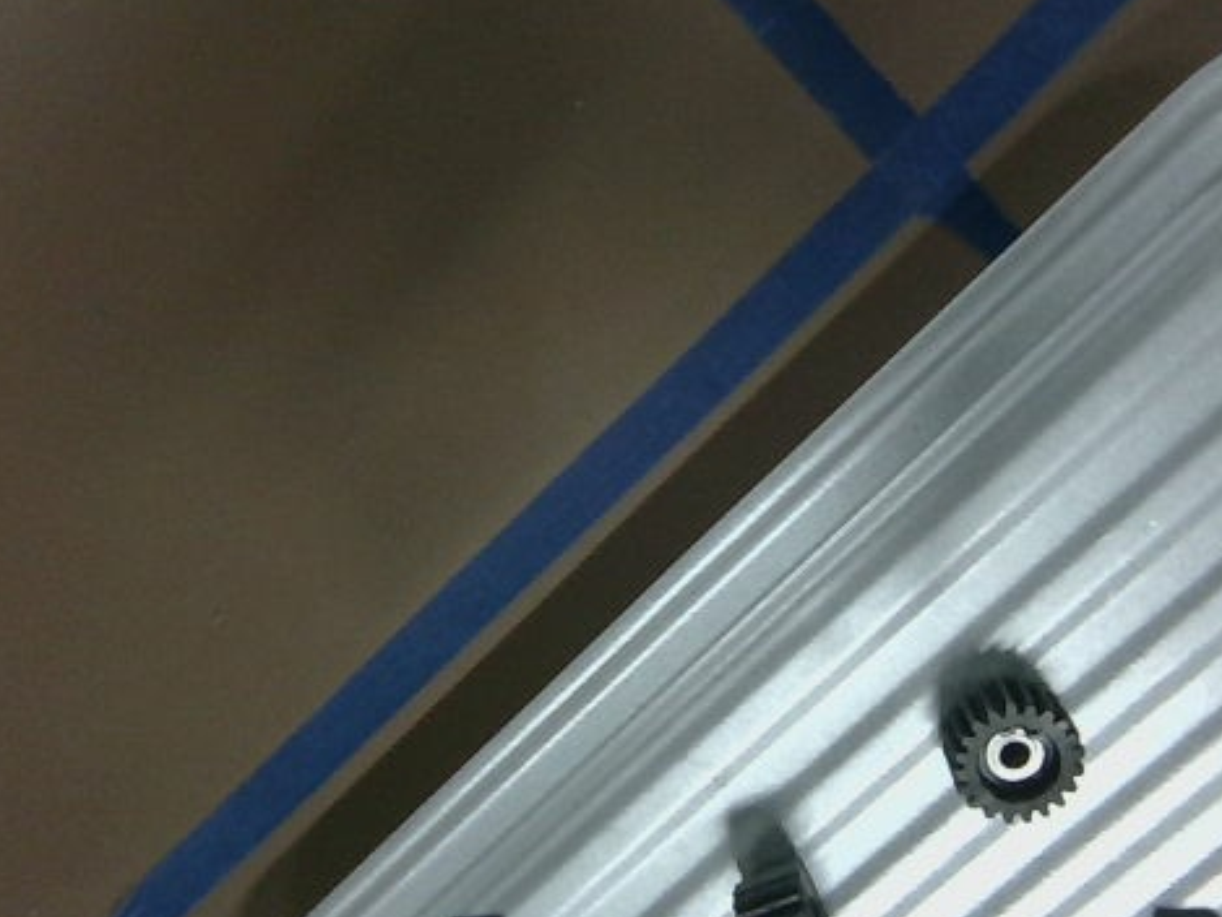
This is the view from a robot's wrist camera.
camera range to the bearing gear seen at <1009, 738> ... 19.7 cm
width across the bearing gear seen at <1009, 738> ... 2.0 cm
